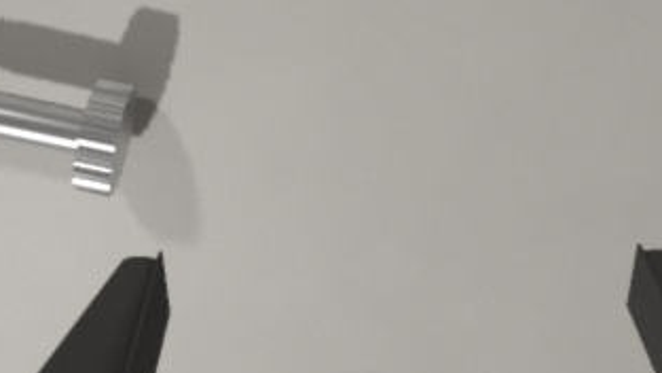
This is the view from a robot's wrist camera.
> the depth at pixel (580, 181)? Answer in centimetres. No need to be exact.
25 centimeters
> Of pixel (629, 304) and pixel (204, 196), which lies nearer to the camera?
Pixel (629, 304)
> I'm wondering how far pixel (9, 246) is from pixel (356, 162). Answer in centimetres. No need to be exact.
10 centimeters
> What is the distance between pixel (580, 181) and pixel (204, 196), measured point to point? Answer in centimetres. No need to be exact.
10 centimeters
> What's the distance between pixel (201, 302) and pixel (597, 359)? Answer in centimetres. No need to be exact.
12 centimeters
